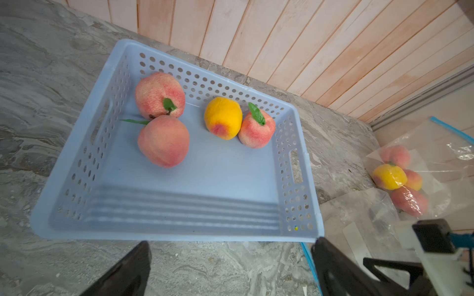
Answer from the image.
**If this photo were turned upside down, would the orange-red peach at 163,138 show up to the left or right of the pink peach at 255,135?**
right

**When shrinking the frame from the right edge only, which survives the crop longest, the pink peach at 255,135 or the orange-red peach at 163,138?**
the orange-red peach

